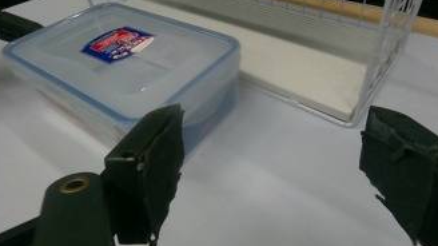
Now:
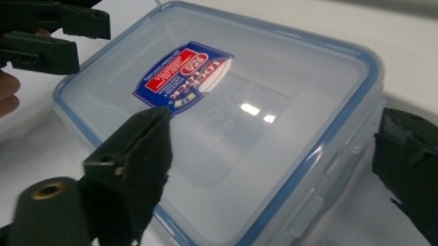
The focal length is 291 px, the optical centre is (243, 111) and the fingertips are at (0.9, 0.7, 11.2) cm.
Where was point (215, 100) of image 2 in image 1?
[141, 56]
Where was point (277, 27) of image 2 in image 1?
[184, 24]
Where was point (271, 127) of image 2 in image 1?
[176, 70]
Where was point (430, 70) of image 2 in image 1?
[276, 64]
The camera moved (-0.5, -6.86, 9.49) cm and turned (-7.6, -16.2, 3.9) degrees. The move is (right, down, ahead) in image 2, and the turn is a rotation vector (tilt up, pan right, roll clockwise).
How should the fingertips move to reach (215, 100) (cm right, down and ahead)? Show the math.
Same point in image 1: (141, 56)
Lens distortion: small
Corrected for the turn = (141, 56) rotated by (7.6, 16.2, -3.9) degrees = (221, 23)
Disparity in y = 23 - 100 = -77 px
Pixels from centre = 23 - 111 = -88 px
Depth = (focal length × move down - pixels from centre × move ahead) / disparity = (291 × (-6.86) - (-88) × 9.49) / (-77) = (-1996.26 - (-835.12)) / (-77) = -1161.14 / (-77) = 15.1 cm
Right of the camera = (x - centre x) × depth / focal length = (215 - 243) × 15.1 / 291 = -1.5 cm
Down from the camera = (y - centre y) × depth / focal length = (100 - 111) × 15.1 / 291 = -0.6 cm
From the fingertips = (right, down, depth) - fingertips = (-1.5, -0.6, 15.1) - (0.9, 0.7, 11.2) = (-2.4, -1.3, 3.9) cm
Would the fingertips close on that exact spot? no
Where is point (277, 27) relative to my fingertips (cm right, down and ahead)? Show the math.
Same point in image 1: (184, 24)
Lens distortion: small
Corrected for the turn = (184, 24) rotated by (7.6, 16.2, -3.9) degrees = (259, -16)
Disparity in y = -16 - 27 = -43 px
Pixels from centre = -16 - 111 = -127 px
Depth = (focal length × move down - pixels from centre × move ahead) / disparity = (291 × (-6.86) - (-127) × 9.49) / (-43) = (-1996.26 - (-1205.23)) / (-43) = -791.03 / (-43) = 18.4 cm
Right of the camera = (x - centre x) × depth / focal length = (277 - 243) × 18.4 / 291 = 2.1 cm
Down from the camera = (y - centre y) × depth / focal length = (27 - 111) × 18.4 / 291 = -5.3 cm
From the fingertips = (right, down, depth) - fingertips = (2.1, -5.3, 18.4) - (0.9, 0.7, 11.2) = (1.2, -6.0, 7.2) cm
Would the fingertips close on that exact spot? no
